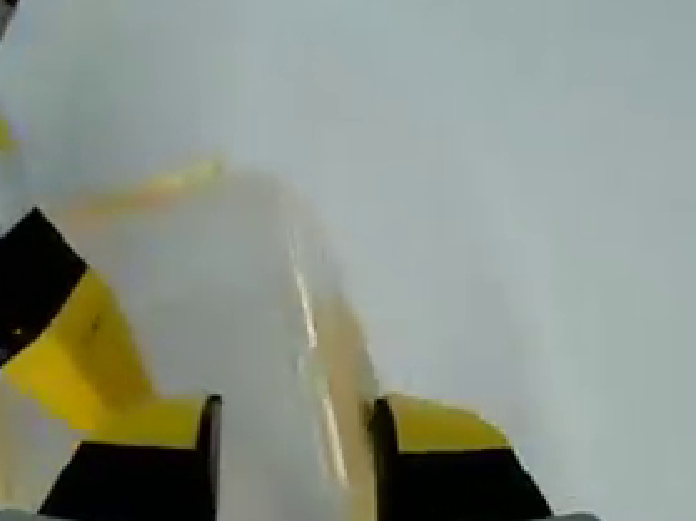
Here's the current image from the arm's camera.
Prompt: Distance between the point at (150, 422) and the container at (218, 285) please
Tell me briefly.
Response: About 13.7 cm, straight-line.

Prompt: Tell me the distance between the point at (118, 193) and the point at (210, 205). Answer in a sentence.
Response: They're about 5.7 cm apart.

Prompt: How much distance separates the camera from the point at (687, 454)? Answer in a sentence.
Response: It's 16.6 cm away.

Prompt: Report the depth value at the container at (218, 285). Tell me briefly.
Response: 22.9 cm, roughly.

